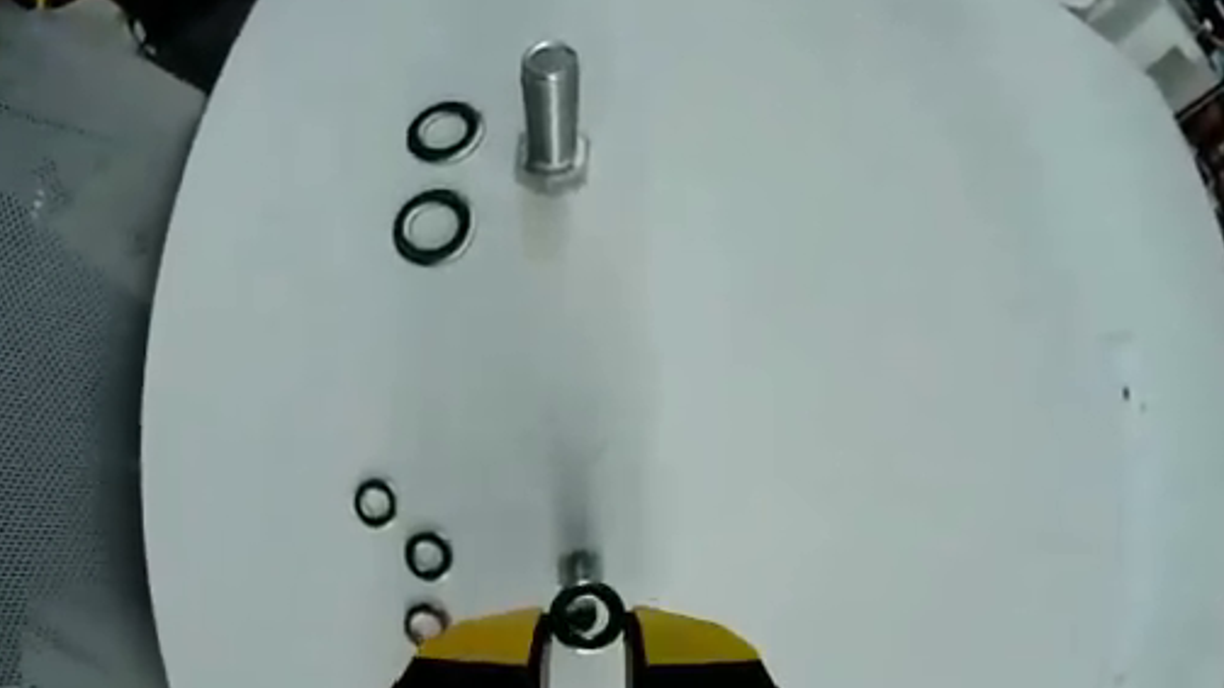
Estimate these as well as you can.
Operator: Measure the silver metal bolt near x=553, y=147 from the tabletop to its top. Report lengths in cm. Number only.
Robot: 6.9
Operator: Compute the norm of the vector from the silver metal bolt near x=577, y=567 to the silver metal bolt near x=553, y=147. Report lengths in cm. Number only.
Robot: 16.2
